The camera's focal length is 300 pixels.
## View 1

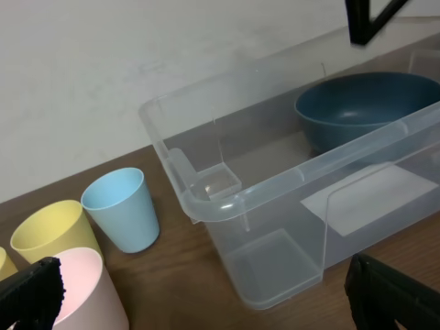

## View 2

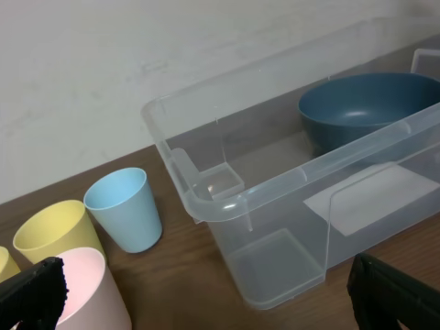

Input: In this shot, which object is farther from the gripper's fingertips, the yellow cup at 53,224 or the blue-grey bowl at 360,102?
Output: The blue-grey bowl.
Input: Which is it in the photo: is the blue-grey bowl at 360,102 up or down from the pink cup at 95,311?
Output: Up.
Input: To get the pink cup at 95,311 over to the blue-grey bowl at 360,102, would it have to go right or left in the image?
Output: Right.
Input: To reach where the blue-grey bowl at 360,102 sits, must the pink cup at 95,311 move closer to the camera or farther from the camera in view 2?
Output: Farther.
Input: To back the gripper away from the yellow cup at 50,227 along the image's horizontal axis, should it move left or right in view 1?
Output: Right.
